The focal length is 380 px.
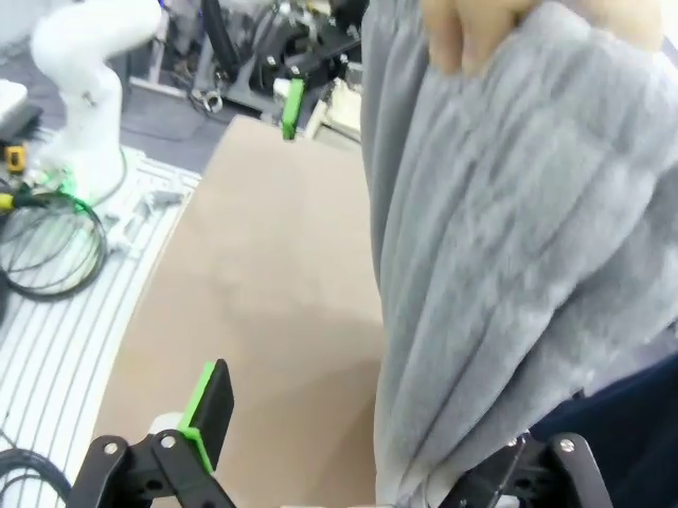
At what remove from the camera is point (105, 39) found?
442 mm

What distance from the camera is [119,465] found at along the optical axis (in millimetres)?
75

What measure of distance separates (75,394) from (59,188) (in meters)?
0.400

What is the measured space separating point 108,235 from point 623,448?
0.916m

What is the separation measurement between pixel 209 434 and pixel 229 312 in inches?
16.14

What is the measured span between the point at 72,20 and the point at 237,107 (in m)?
2.049

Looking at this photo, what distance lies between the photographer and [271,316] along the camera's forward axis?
0.523 metres

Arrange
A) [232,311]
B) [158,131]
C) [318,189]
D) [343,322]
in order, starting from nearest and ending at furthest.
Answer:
[232,311] < [343,322] < [318,189] < [158,131]

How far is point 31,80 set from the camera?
1.649m

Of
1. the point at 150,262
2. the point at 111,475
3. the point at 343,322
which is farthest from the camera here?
the point at 150,262

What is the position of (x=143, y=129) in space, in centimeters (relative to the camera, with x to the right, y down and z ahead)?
(-113.7, -77.1, 192.2)

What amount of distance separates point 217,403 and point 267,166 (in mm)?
656

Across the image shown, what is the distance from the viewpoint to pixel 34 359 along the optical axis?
1.476ft

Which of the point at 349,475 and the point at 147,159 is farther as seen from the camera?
the point at 147,159

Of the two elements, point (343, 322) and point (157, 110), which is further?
point (157, 110)

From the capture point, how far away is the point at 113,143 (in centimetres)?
62.9

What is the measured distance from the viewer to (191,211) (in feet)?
1.896

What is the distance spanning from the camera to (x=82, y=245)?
1.962 ft

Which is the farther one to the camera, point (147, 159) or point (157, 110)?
point (157, 110)

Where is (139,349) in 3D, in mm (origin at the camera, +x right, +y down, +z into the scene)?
(-244, 106, 413)

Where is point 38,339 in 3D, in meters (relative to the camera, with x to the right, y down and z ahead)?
(-0.486, 0.123, 0.472)

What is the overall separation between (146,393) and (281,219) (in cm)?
36.4

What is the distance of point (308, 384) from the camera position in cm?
48.1
